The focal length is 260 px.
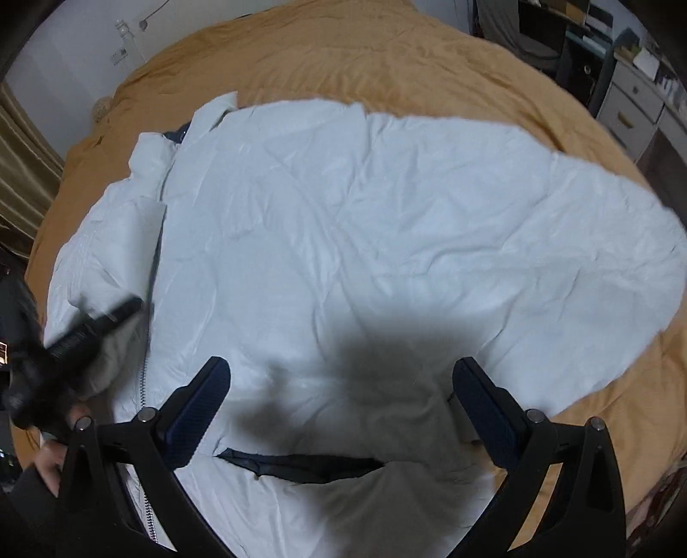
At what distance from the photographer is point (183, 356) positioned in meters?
0.185

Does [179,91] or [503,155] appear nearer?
[503,155]

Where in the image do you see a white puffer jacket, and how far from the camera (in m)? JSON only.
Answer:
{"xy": [387, 240], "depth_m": 0.201}

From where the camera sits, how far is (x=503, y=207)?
19.3cm

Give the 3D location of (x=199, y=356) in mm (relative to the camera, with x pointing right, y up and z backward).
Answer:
(-109, -56, -183)

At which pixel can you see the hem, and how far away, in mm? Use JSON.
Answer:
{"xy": [299, 465], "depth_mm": 158}

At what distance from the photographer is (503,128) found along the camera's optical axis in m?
0.211

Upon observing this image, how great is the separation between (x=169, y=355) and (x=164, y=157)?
316 mm

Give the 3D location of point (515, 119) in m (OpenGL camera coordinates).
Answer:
(0.261, 0.243, -0.268)

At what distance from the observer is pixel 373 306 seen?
0.182 metres

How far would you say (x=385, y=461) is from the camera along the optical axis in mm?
143

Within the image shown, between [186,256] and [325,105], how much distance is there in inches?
9.22

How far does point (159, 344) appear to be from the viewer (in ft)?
0.635

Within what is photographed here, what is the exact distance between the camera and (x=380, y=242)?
0.201 m

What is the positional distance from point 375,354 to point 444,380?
51 mm

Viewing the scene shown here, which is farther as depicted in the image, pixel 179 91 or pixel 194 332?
pixel 179 91

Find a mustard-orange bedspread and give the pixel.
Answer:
(387, 56)

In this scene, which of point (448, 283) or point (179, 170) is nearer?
point (448, 283)

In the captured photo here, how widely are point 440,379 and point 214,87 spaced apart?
2.504ft

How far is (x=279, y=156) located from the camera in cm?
25.1
